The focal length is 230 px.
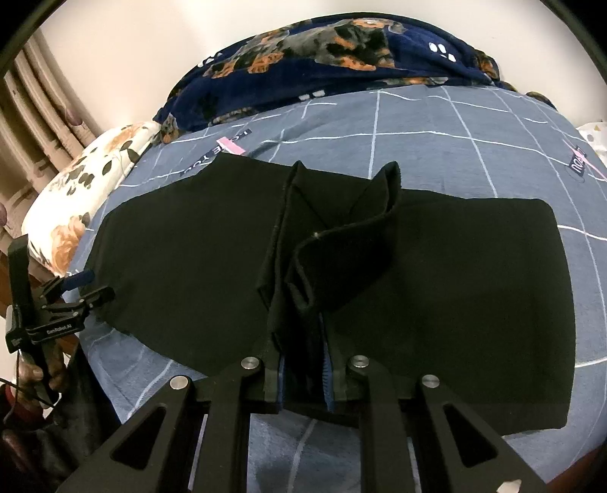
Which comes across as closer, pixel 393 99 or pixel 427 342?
pixel 427 342

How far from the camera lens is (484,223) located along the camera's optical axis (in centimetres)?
13.4

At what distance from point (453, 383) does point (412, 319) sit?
1.81 inches

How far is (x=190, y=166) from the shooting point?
0.359 meters

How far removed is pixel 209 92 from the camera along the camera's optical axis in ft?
1.283

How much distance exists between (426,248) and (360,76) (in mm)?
350

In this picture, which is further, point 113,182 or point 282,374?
point 113,182

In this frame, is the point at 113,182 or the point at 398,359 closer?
the point at 398,359

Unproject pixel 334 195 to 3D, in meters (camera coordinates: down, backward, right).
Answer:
(-0.051, -0.187, 0.027)

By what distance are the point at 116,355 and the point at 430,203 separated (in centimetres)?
32.2

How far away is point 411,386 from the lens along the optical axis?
67 mm

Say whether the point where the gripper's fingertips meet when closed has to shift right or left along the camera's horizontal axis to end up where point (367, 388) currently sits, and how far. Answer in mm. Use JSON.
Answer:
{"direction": "right", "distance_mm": 20}

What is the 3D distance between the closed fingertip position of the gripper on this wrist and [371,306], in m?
0.041

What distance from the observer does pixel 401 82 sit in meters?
0.304

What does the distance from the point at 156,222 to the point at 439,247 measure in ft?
0.978

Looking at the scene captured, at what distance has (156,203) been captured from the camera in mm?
271

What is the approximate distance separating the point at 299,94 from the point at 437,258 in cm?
38.7

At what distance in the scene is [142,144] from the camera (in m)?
0.561

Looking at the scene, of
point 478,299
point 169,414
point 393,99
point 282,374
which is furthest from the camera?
point 393,99

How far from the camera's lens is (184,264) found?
20.3 centimetres

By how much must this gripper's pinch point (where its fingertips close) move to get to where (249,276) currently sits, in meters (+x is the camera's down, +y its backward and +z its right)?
(-0.022, -0.043, -0.040)

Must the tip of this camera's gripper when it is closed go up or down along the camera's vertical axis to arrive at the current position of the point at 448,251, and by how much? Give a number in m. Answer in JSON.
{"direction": "up", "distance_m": 0.041}

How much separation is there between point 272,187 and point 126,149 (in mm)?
665

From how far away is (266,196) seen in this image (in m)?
0.213

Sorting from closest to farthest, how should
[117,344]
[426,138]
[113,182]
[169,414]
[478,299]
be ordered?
[169,414] < [478,299] < [117,344] < [426,138] < [113,182]

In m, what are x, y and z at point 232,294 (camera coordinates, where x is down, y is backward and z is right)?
(0.028, -0.169, -0.052)

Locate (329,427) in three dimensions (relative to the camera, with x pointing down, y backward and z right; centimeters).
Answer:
(9.2, -10.2, 1.5)
